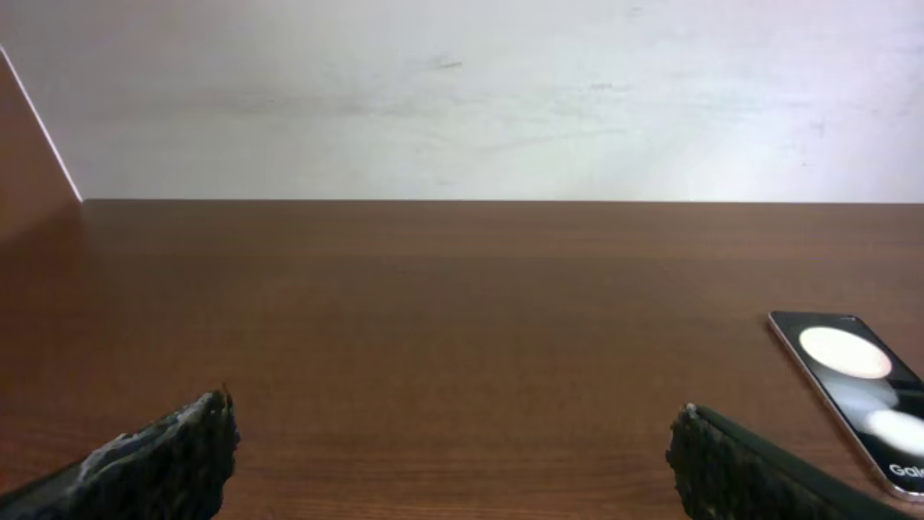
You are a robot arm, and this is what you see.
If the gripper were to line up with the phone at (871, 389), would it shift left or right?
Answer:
Right
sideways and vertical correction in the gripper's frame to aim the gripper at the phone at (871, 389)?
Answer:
Right: 0.283 m, down: 0.149 m
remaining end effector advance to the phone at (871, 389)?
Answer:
~0.179 m
